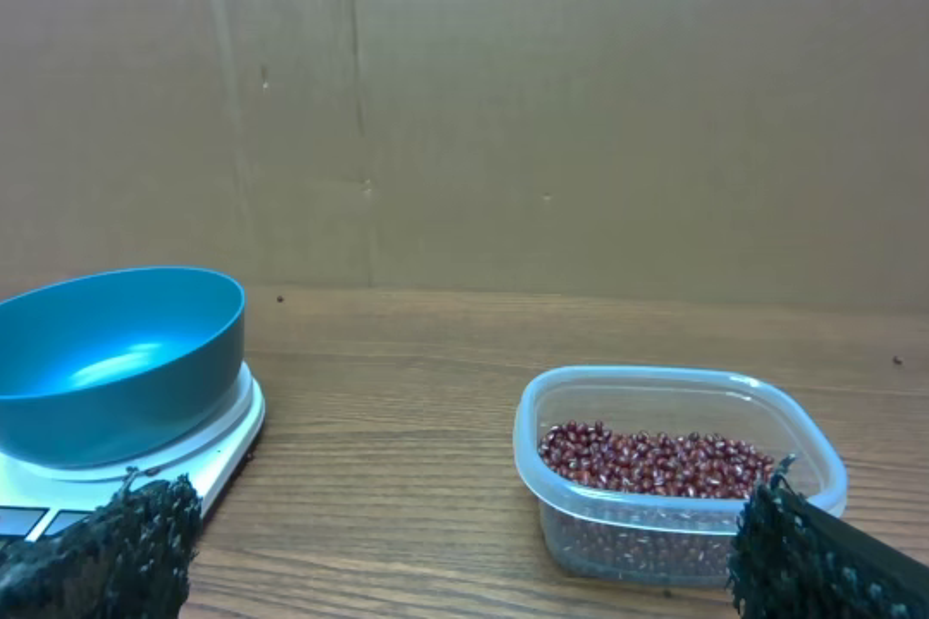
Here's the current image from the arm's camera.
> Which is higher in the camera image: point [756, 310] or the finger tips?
Point [756, 310] is higher in the camera image.
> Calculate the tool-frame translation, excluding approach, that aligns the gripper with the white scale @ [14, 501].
The in-plane displacement from the gripper axis to the white scale @ [14, 501] amounts to 10.2 inches to the left and 6.2 inches down.
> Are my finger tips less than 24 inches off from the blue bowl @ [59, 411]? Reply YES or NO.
YES
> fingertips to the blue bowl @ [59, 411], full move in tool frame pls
The TCP reaches the blue bowl @ [59, 411] after a tool-frame translation of 8.2 inches to the left, 3.6 inches down and 6.2 inches forward.
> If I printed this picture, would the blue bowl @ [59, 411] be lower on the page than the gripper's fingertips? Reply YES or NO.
NO.
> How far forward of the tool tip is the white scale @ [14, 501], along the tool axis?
It's 6.5 inches.
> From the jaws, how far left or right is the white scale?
Roughly 10.2 inches to the left for the white scale.
